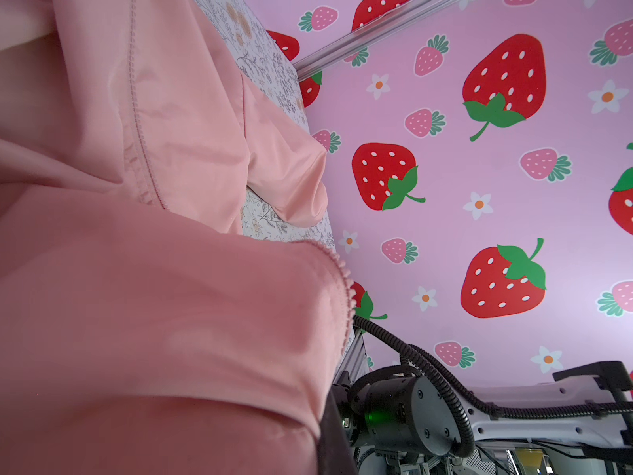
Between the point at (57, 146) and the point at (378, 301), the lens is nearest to the point at (57, 146).
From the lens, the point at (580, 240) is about 59.5 centimeters away.
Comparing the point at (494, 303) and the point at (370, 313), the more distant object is the point at (370, 313).
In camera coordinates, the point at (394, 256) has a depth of 73.9 centimeters.
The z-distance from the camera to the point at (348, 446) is 6.7 centimeters.
